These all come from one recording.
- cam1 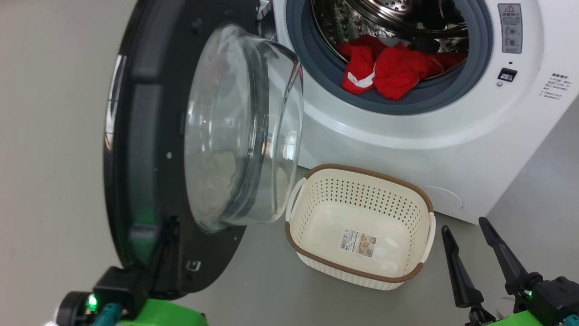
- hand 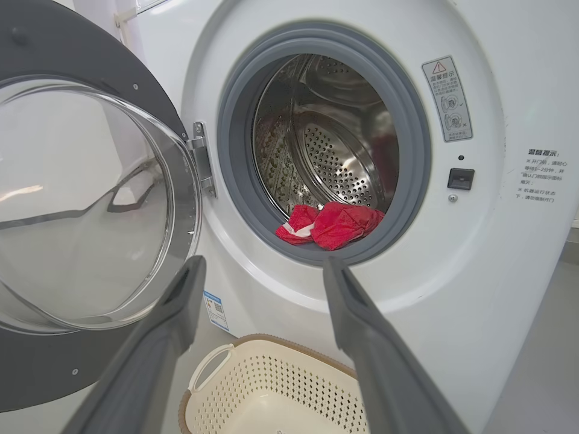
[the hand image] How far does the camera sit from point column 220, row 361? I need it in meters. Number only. 0.524
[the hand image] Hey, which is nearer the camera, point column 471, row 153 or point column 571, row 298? point column 471, row 153
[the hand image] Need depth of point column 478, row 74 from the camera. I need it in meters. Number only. 0.289
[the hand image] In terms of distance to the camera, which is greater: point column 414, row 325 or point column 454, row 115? point column 414, row 325
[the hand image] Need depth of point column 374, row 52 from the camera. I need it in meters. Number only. 0.331
